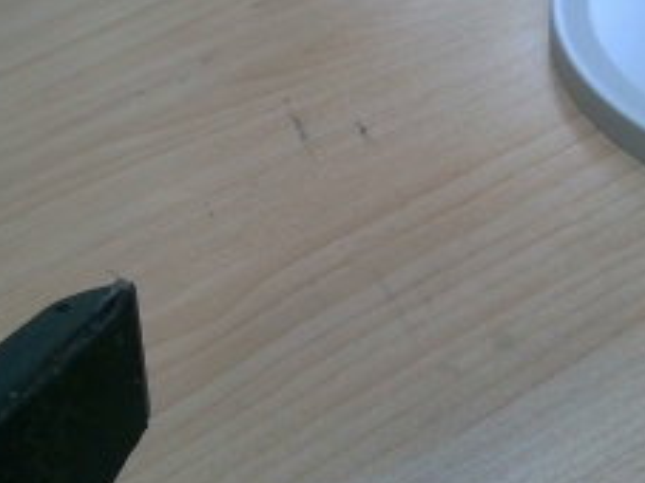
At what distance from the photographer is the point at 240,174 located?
0.769ft

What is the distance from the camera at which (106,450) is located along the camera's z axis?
84mm

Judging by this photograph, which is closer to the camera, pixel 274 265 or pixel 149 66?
pixel 274 265

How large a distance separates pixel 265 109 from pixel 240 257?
7.5 centimetres

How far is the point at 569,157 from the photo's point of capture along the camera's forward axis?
0.645 ft

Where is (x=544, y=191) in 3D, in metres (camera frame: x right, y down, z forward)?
(0.070, -0.016, 0.191)

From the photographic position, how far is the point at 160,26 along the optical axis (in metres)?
0.32

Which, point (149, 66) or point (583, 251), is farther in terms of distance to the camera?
point (149, 66)

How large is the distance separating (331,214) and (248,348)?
5.3 cm

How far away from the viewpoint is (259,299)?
195mm

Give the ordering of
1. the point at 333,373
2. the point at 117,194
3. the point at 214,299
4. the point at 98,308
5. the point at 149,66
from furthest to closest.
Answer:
the point at 149,66 > the point at 117,194 > the point at 214,299 > the point at 333,373 > the point at 98,308

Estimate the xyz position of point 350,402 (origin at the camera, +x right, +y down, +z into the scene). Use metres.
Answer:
(0.008, 0.044, 0.165)

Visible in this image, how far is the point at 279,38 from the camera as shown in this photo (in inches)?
11.17

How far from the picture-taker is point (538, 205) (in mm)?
188

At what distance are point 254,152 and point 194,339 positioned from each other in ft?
0.27

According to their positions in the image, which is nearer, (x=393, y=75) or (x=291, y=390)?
(x=291, y=390)

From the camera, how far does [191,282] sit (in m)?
0.21

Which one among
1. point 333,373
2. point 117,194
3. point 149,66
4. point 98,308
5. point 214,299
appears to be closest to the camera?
point 98,308

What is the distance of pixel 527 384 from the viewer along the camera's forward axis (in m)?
0.15

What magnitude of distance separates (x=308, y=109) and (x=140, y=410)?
6.84 inches

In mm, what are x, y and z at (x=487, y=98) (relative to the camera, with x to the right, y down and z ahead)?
(60, -52, 224)

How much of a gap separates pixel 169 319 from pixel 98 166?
9.3 centimetres
